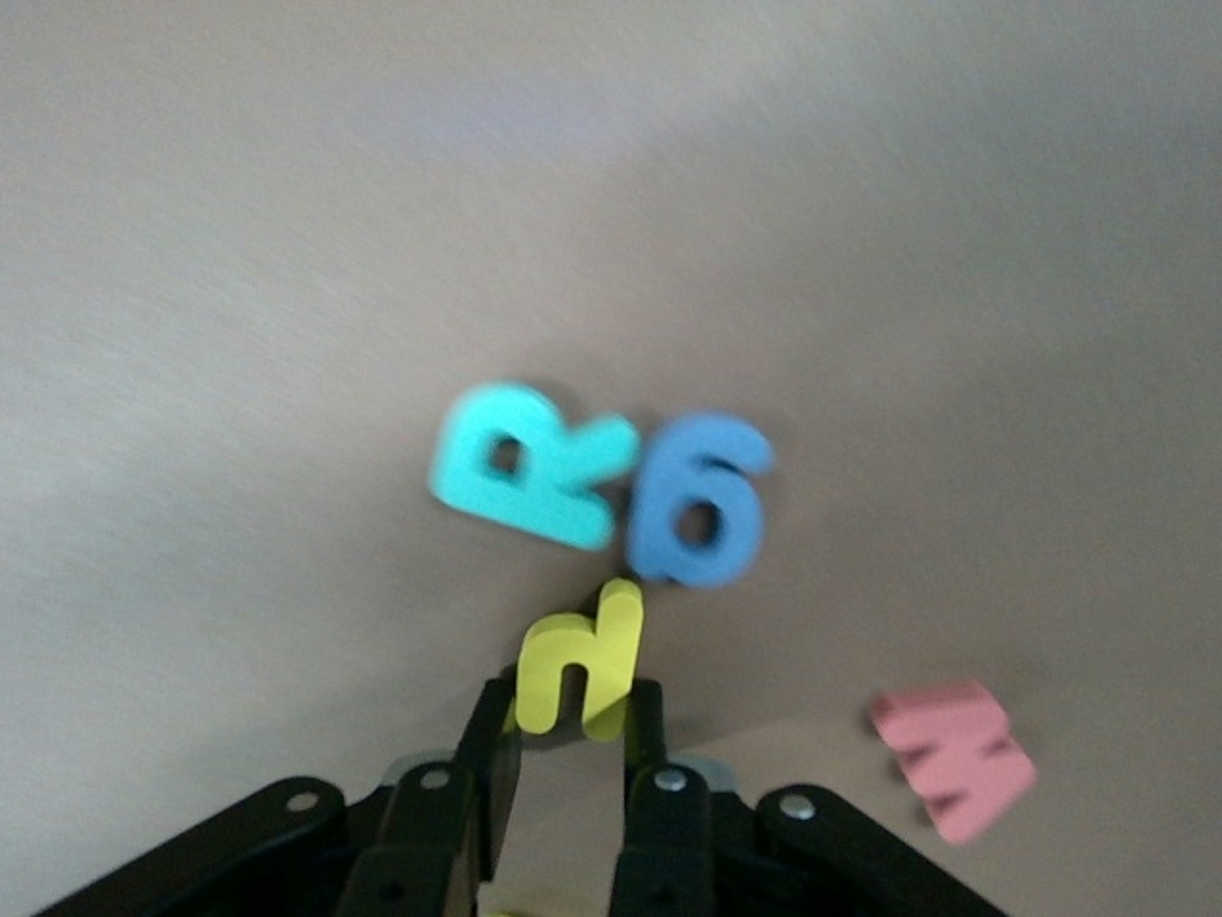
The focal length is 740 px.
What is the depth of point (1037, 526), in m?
0.147
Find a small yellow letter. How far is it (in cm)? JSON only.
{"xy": [600, 644], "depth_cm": 14.4}
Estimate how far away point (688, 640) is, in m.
0.155
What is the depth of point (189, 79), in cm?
12.8
